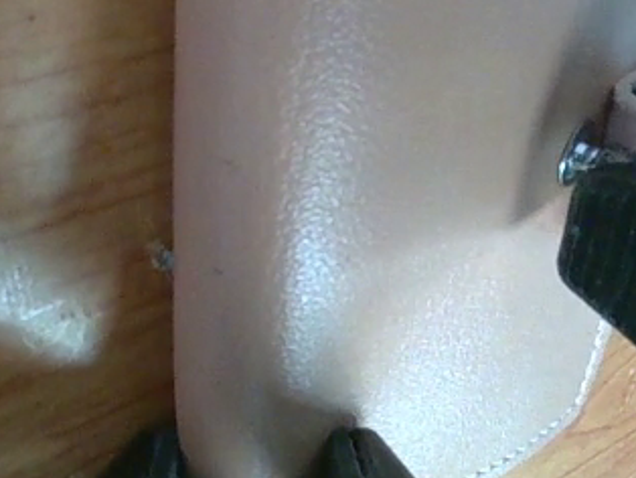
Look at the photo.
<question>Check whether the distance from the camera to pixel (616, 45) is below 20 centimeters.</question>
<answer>Yes</answer>
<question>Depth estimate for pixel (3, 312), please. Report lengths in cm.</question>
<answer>I'd estimate 7.5 centimeters.</answer>
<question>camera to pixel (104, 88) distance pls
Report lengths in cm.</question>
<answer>Depth: 7.3 centimeters.</answer>
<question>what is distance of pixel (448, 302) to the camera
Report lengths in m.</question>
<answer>I'd estimate 0.095 meters.</answer>
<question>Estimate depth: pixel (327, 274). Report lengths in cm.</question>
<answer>Close to 7.7 centimeters.</answer>
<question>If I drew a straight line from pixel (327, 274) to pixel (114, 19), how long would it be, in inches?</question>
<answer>Around 1.2 inches.</answer>
